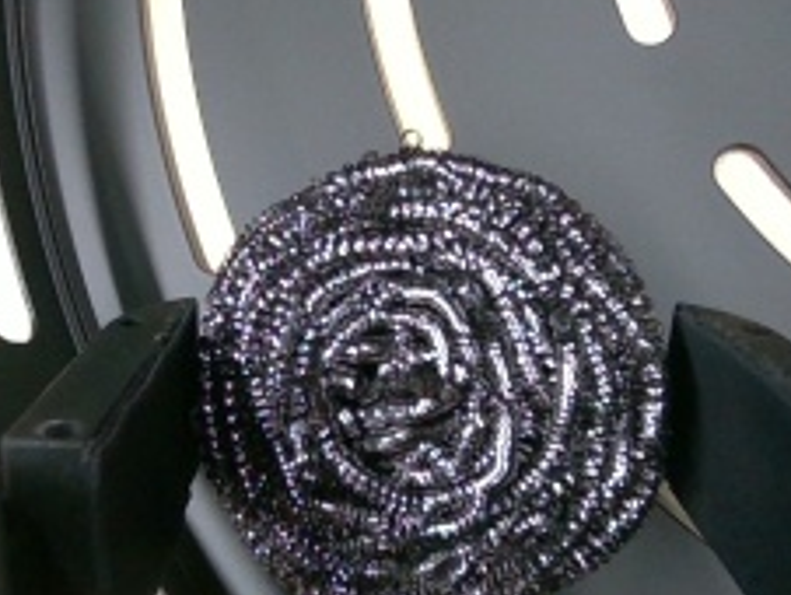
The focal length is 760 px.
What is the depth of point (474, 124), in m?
0.124
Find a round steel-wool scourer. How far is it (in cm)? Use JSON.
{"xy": [435, 376], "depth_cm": 7.2}
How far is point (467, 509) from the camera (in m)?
0.070
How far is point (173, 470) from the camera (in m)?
0.081
